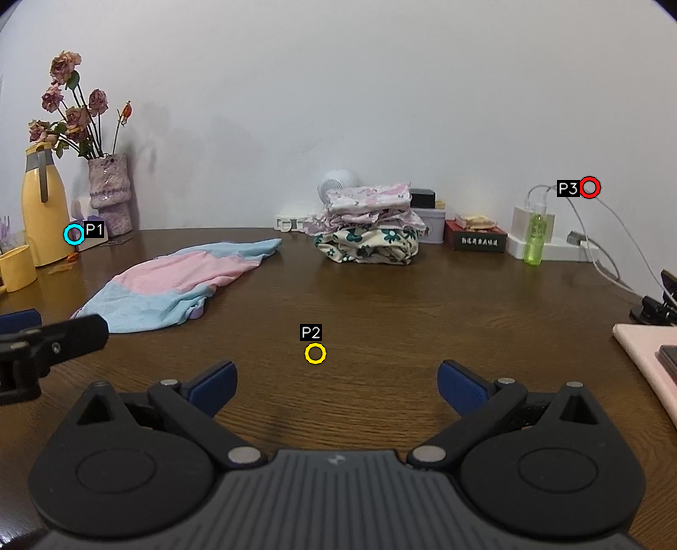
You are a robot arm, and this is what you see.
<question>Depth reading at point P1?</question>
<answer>approx. 59.7 centimetres</answer>
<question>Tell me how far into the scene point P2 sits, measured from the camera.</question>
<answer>approx. 26.8 centimetres</answer>
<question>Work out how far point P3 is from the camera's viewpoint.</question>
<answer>approx. 50.4 centimetres</answer>
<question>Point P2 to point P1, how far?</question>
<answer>approx. 76.8 centimetres</answer>
